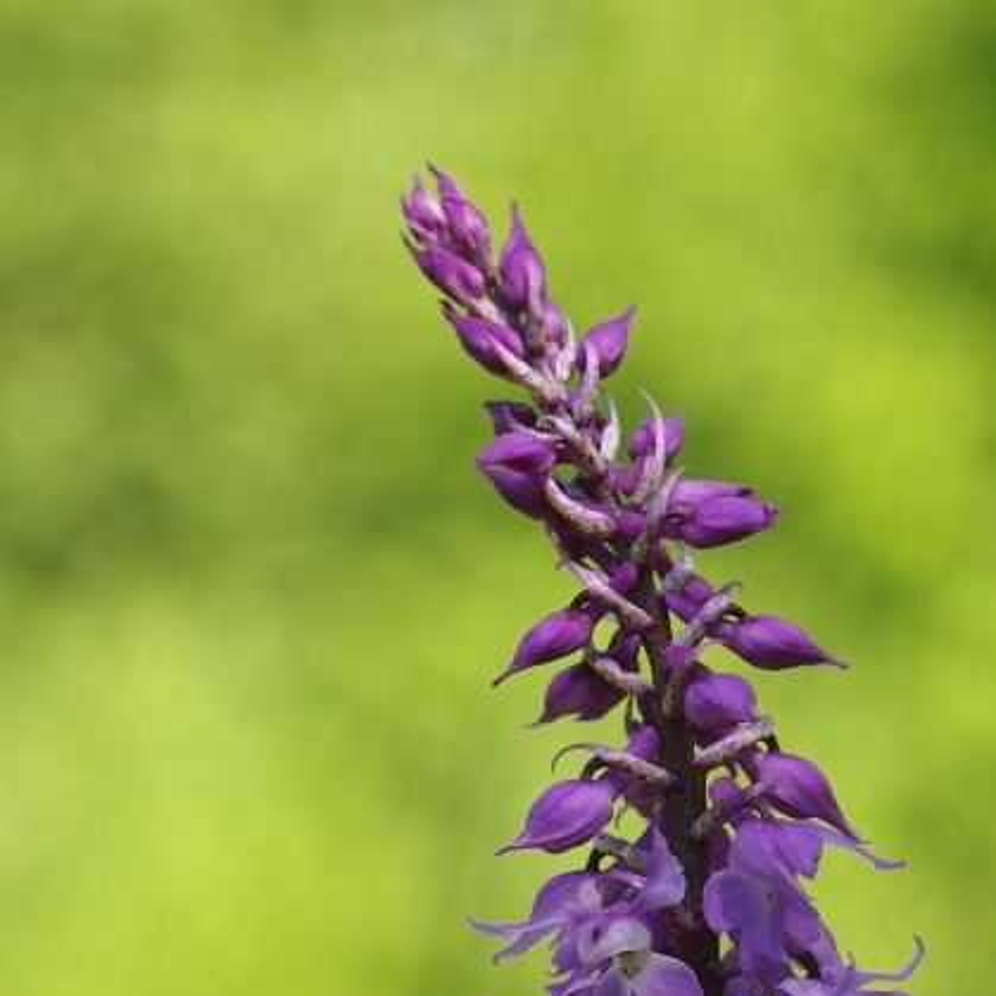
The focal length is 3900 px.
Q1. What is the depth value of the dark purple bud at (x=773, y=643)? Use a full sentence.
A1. Looking through the camera, the dark purple bud at (x=773, y=643) is about 35.1 centimeters away.

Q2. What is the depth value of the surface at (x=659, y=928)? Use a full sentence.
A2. Looking through the camera, the surface at (x=659, y=928) is about 34.7 centimeters away.

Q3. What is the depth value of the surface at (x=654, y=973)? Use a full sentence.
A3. Looking through the camera, the surface at (x=654, y=973) is about 34.0 centimeters away.

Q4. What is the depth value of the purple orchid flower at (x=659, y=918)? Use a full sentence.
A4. Looking through the camera, the purple orchid flower at (x=659, y=918) is about 34.7 centimeters away.

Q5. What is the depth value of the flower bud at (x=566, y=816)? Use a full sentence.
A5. Looking through the camera, the flower bud at (x=566, y=816) is about 35.0 centimeters away.

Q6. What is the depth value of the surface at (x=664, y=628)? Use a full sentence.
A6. Looking through the camera, the surface at (x=664, y=628) is about 35.0 centimeters away.

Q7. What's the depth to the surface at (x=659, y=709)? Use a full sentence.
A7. The camera sees the surface at (x=659, y=709) at a depth of 34.7 centimeters.

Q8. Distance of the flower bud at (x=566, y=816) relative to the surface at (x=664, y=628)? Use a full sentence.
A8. The actual distance between the surface at (x=664, y=628) and the flower bud at (x=566, y=816) is close to 1.9 centimeters.

